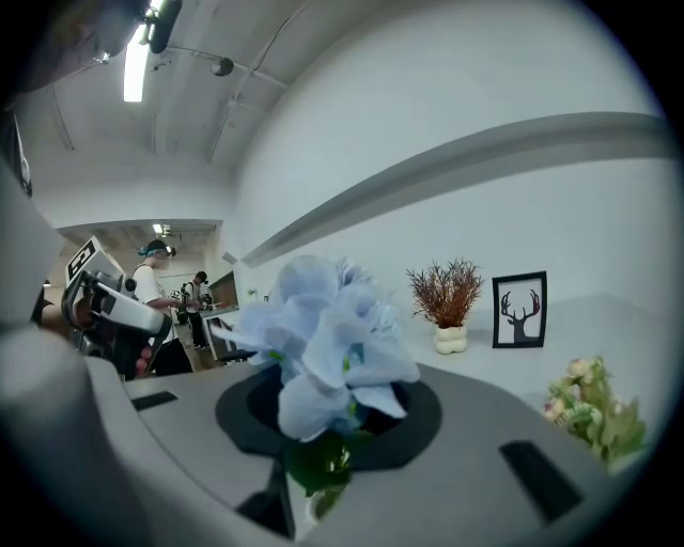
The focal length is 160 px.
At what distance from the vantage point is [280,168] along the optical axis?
1.241 m

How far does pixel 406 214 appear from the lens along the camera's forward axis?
0.782 metres

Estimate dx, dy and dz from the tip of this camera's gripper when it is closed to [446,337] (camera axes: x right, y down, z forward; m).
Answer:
(0.317, 0.128, 0.275)

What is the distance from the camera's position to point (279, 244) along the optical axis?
162.7 cm

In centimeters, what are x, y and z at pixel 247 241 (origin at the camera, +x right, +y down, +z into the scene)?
(-110.3, -38.2, 186.4)

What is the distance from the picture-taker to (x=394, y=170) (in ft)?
2.239

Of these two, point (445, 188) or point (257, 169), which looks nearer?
point (445, 188)

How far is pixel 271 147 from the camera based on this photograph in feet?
4.341

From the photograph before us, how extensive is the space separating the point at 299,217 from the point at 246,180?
139.5 centimetres

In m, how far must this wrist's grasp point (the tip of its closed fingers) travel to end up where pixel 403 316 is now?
0.859

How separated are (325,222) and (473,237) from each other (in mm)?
936

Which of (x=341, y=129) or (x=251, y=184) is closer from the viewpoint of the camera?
(x=341, y=129)

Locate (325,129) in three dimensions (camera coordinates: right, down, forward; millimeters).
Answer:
(-66, -953, 870)

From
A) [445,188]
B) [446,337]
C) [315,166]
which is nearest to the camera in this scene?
[446,337]

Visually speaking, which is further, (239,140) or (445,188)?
(239,140)

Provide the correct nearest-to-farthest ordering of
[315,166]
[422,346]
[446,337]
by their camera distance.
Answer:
[446,337] → [422,346] → [315,166]

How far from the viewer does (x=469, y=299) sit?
0.356 meters

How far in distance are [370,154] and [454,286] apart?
732 millimetres

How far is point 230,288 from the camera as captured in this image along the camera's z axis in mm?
2860

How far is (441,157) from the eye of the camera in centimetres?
57.3

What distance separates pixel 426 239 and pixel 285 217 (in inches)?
40.50

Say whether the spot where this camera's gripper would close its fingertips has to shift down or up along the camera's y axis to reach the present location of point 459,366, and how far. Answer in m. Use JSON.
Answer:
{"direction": "down", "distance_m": 0.186}

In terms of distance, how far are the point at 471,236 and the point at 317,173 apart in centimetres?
94.7

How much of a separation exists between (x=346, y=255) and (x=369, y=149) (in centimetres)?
65.1

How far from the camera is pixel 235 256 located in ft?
7.015

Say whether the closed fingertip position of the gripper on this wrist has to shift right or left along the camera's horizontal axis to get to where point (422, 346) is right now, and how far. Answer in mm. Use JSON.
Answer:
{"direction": "right", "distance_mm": 294}

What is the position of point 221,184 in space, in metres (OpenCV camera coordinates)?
(-1.794, -1.394, 2.053)
